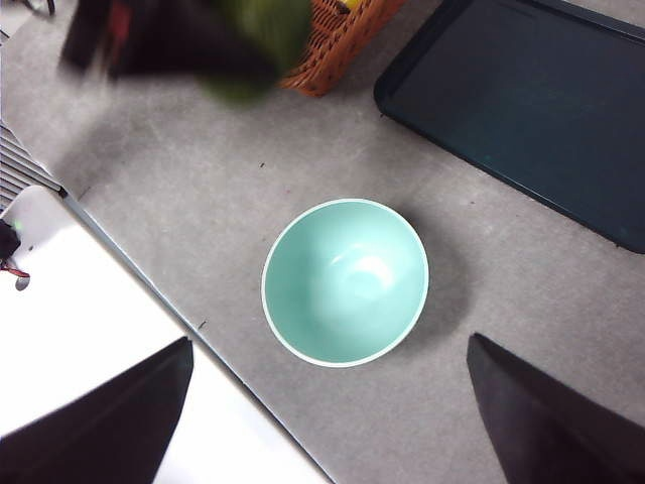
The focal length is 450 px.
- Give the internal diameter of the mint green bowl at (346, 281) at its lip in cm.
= 11
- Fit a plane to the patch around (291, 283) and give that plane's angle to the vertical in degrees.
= 19
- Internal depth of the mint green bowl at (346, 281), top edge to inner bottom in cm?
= 5
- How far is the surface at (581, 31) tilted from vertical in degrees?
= 88
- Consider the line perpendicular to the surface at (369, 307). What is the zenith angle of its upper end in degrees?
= 8
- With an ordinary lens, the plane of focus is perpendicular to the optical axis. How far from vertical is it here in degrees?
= 63
